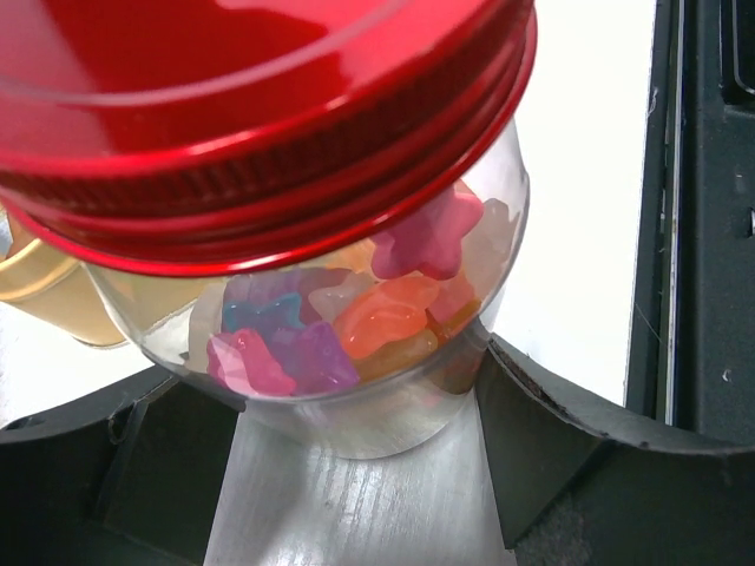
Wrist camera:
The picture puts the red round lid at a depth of 40 mm.
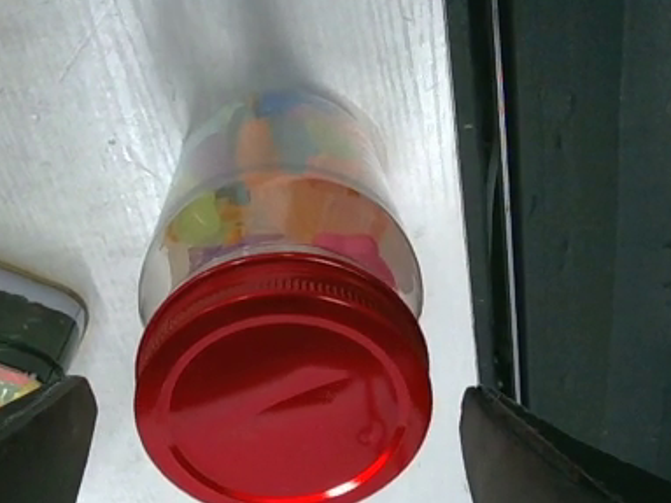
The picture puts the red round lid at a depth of 140 mm.
